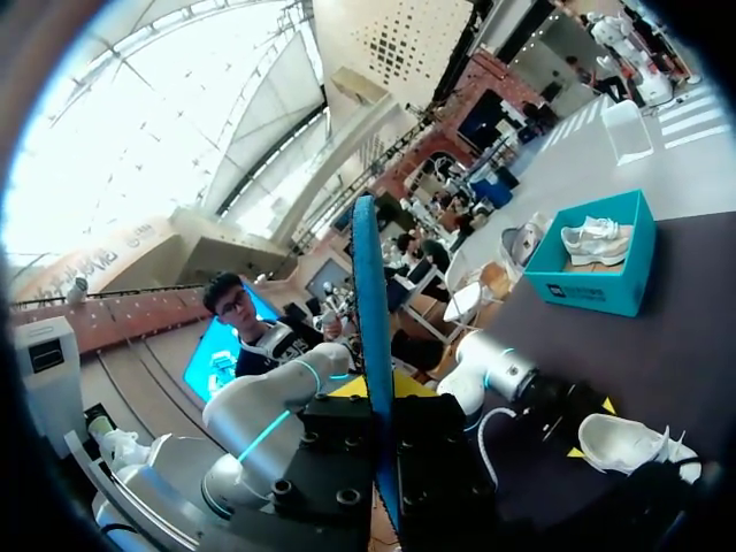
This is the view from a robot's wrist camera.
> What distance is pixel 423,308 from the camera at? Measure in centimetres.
390.6 centimetres
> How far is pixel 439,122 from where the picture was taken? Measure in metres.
6.045 metres
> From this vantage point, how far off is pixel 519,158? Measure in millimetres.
5034 millimetres
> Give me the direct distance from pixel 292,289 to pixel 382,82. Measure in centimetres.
755.8 centimetres
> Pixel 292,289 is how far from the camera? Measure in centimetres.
741.8 centimetres
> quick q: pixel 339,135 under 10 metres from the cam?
yes
